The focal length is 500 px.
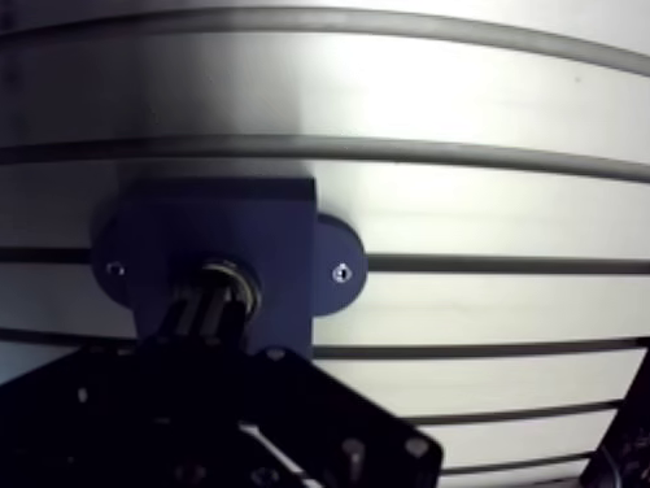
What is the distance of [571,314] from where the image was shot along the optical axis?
9.14 inches

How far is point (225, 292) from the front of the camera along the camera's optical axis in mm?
170

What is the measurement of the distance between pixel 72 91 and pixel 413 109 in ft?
0.443

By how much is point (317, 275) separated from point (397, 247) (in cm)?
3.7

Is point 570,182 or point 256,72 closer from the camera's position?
point 256,72

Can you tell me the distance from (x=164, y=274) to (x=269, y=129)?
6.9cm

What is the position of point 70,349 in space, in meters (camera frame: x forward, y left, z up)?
(0.232, 0.133, -0.055)

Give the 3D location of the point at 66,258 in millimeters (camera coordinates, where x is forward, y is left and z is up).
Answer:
(212, 122, -6)

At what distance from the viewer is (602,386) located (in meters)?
0.258

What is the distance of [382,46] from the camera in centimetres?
17.3

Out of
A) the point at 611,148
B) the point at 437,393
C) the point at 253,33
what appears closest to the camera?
the point at 253,33

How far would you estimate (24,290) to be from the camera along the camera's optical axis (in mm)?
215

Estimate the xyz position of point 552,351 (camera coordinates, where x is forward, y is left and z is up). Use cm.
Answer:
(24.5, -12.4, -5.7)

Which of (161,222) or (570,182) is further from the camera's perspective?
(570,182)

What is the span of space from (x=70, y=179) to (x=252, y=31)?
9.8 cm

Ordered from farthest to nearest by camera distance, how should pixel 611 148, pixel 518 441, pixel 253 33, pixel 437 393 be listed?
pixel 518 441 → pixel 437 393 → pixel 611 148 → pixel 253 33

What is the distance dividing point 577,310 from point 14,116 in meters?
0.281

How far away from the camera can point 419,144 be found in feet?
0.647

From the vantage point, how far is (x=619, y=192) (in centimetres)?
20.2

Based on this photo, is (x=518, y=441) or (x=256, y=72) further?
(x=518, y=441)

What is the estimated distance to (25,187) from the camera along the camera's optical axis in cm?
19.1

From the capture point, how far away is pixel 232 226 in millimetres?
177

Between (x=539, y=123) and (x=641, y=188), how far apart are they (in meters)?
0.068
